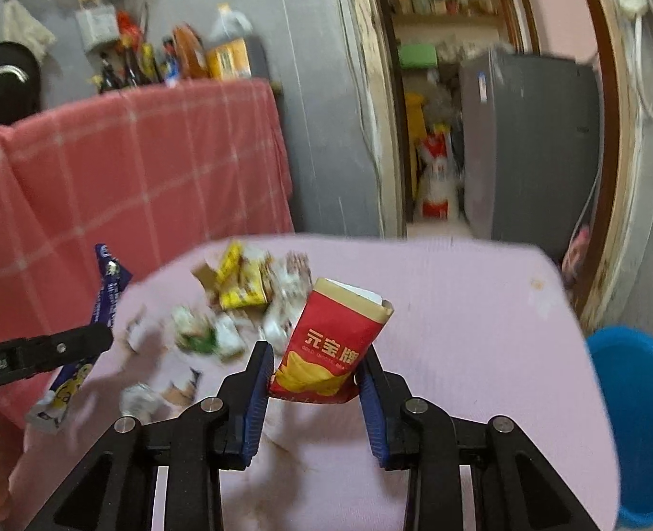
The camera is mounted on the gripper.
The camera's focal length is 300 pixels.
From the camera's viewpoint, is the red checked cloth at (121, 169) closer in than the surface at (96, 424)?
No.

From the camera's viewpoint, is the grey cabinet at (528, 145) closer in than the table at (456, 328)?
No.

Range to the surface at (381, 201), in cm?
Roughly 72.6 cm.

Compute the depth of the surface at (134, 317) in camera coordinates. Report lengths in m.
I'd estimate 0.240 m.

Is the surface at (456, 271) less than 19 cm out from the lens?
No.

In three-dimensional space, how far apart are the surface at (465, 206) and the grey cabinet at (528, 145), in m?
Just about 0.606 m.

